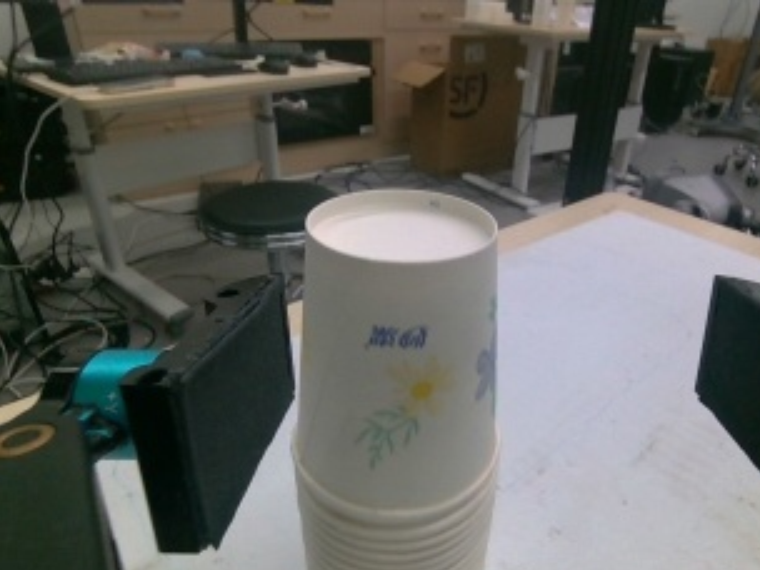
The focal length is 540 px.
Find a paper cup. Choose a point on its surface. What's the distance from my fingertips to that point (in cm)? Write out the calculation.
Where the fingertips would meet: pixel (493, 335), depth ≈ 11.4 cm
Paper cup: pixel (398, 443), depth ≈ 15.0 cm
Forward = object depth − fingertip depth = 15.0 − 11.4 = 3.6 cm
Right of the fingertips ≈ -2.3 cm
Down from the fingertips ≈ 3.2 cm
Straight-line distance = √(forward² + right² + down²) = √(3.6² + (-2.3)² + 3.2²) = 5.3 cm
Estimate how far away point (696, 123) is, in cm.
403.8
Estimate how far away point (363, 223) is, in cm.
15.4
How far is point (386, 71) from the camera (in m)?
2.738
